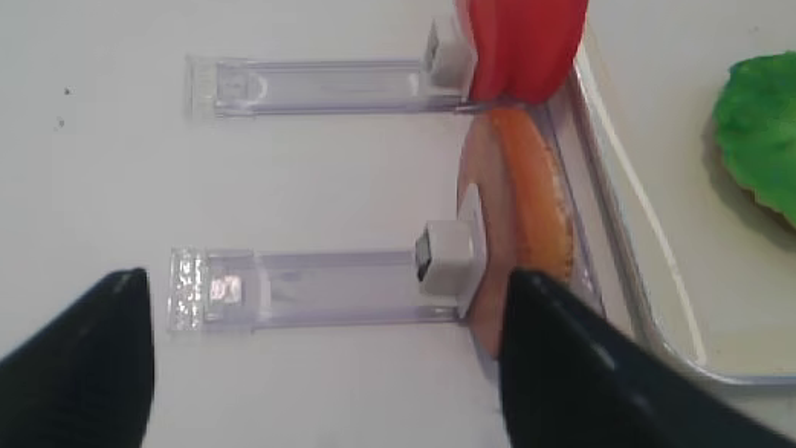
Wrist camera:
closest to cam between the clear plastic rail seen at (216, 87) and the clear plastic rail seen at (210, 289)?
the clear plastic rail seen at (210, 289)
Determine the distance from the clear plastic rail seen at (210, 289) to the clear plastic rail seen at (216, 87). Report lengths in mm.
~113 mm
